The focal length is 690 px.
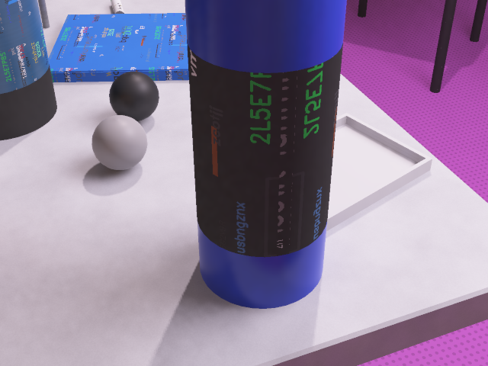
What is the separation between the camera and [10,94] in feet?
1.707

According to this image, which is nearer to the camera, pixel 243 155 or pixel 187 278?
pixel 243 155

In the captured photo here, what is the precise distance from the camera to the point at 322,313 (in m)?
0.391

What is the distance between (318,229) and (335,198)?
0.097 metres

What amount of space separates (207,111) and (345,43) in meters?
1.886

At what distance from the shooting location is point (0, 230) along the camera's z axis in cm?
45.0

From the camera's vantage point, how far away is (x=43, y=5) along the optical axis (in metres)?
0.696

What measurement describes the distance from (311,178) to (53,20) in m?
0.476

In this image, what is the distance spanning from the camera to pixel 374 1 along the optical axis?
2.413 m

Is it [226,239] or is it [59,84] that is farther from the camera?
[59,84]

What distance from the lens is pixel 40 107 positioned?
1.793 feet

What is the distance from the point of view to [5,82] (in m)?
0.514

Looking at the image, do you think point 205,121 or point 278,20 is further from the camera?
point 205,121

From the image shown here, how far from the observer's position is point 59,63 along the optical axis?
0.622 metres

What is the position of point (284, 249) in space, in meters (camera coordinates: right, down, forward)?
(0.022, 0.036, 0.369)

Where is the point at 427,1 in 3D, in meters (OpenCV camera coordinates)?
(0.645, -0.639, 2.417)

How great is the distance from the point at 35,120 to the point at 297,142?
290mm

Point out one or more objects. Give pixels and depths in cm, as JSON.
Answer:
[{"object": "ball", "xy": [119, 142], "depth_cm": 47.9}]
